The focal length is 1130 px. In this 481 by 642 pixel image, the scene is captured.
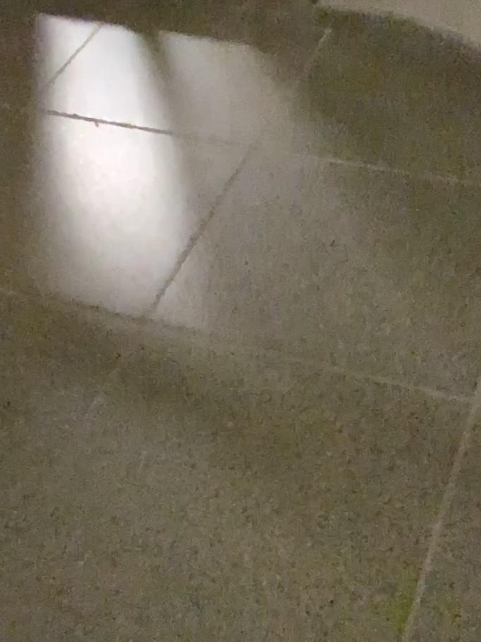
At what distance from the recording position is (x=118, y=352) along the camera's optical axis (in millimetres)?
2398

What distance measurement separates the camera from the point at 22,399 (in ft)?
7.61

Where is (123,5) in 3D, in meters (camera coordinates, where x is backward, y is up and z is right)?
(-3.47, 0.99, -0.36)

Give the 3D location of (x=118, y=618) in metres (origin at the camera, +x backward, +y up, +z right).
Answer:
(-1.94, -0.50, -0.21)

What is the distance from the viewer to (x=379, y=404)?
7.35 ft

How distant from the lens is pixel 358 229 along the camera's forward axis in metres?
2.62

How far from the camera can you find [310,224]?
2.65 m

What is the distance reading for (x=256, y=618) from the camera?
1.92 m

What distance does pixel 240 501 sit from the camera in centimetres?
210

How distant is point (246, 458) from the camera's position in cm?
217

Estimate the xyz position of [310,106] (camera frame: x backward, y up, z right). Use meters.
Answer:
(-3.00, 0.57, 0.19)

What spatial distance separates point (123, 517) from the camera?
2.09 metres
